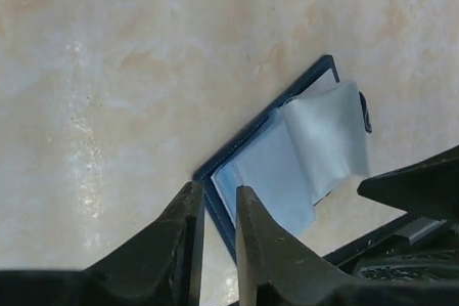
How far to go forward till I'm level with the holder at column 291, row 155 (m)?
0.117
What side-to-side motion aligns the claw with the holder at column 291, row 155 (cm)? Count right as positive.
5.4
